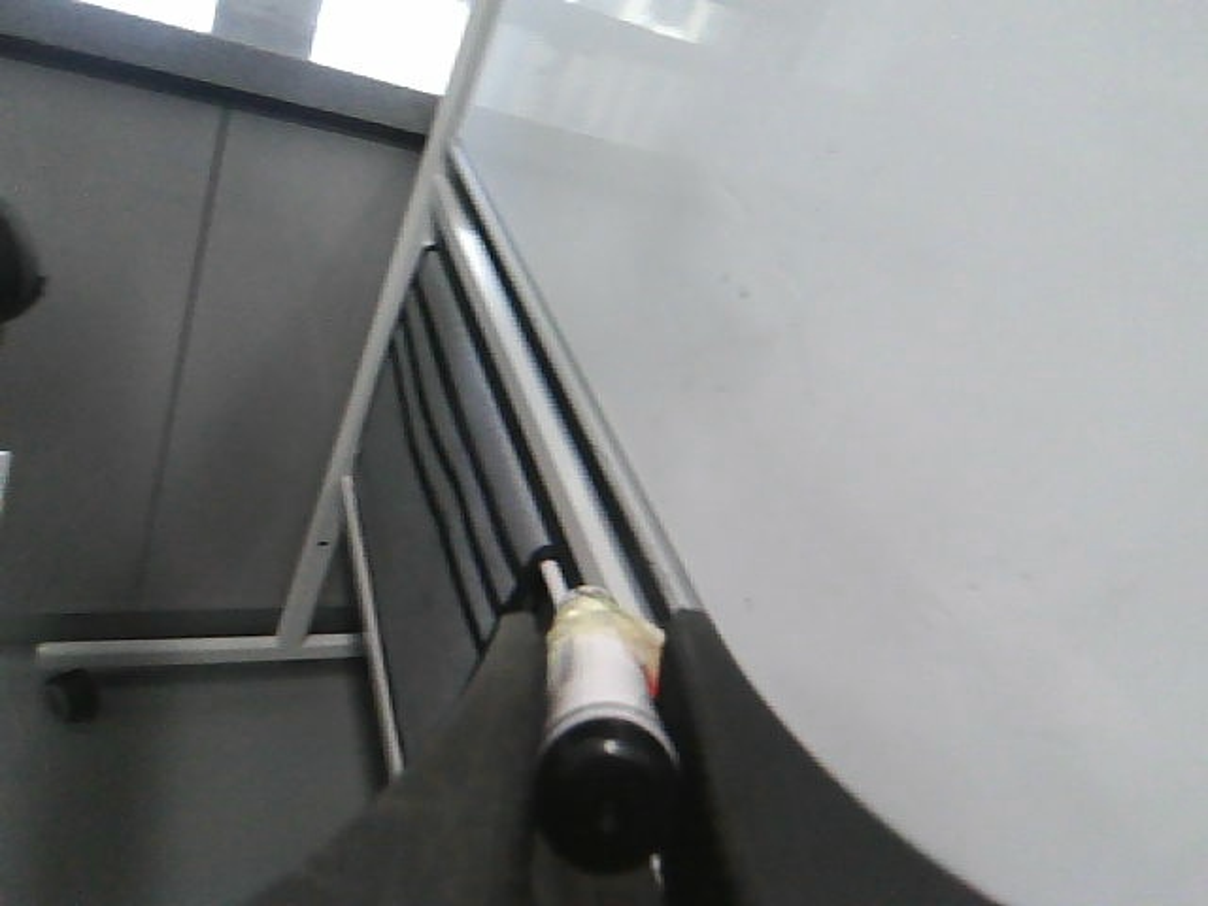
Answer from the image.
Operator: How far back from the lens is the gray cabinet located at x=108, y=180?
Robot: 81.3 centimetres
